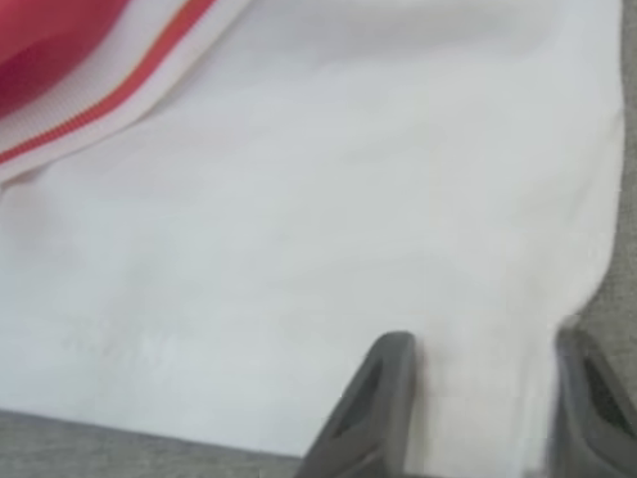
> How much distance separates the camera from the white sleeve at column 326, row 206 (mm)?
131
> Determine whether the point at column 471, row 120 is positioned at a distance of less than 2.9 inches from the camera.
Nope
